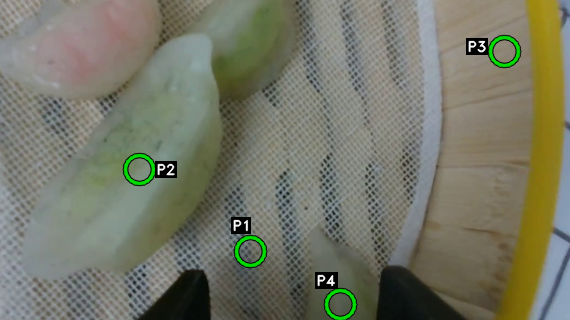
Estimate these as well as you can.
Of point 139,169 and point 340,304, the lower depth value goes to point 139,169.
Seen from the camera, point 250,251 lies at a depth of 136 mm.
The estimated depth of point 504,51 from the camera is 128 mm.
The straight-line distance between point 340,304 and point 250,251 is 29 mm.
